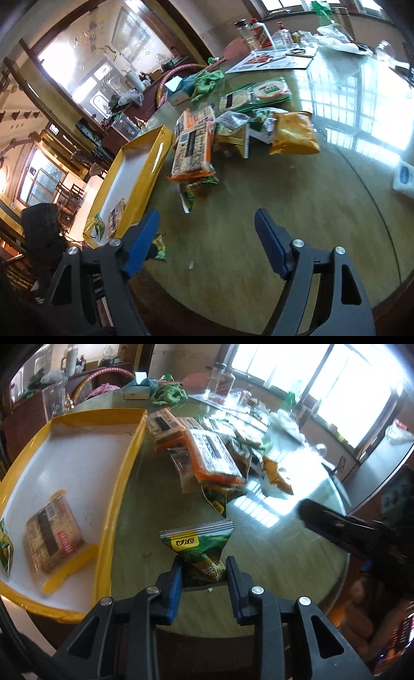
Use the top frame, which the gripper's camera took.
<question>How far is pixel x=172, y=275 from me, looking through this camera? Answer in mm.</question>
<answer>208</answer>
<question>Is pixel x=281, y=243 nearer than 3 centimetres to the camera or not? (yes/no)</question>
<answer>No.</answer>
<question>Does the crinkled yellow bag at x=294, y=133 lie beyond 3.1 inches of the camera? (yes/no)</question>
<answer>Yes.</answer>
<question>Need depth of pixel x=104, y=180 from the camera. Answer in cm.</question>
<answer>41.1</answer>
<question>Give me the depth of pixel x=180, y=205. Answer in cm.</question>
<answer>28.9</answer>
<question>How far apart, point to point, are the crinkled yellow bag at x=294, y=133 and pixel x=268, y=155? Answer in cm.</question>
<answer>7.3</answer>
